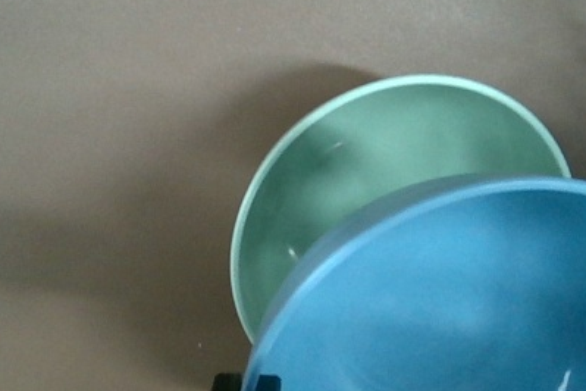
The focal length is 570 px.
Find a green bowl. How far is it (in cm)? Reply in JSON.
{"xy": [395, 172], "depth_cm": 24.0}
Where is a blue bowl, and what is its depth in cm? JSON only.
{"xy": [514, 354], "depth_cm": 19.4}
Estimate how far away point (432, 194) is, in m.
0.13
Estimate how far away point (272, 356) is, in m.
0.17
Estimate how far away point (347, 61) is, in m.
0.24
